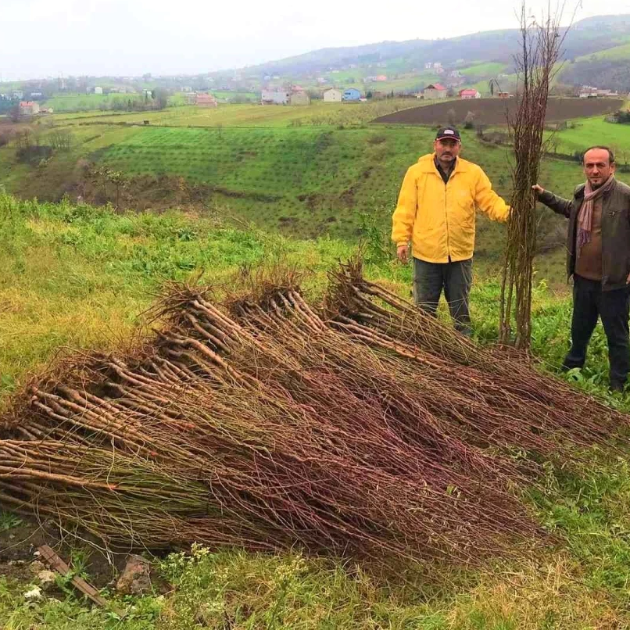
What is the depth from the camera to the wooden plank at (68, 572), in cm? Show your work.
Opposite edges: (38, 546), (105, 607)
Real span across the view ~ 40.1 cm
Apparent span = sqrt((105 - 38)**2 + (607 - 546)**2) = 91 px
Focal length ~ 580 px
Distance from the camera = focal length * real span / apparent span = 580 * 40.1 / 91 = 255.6 cm
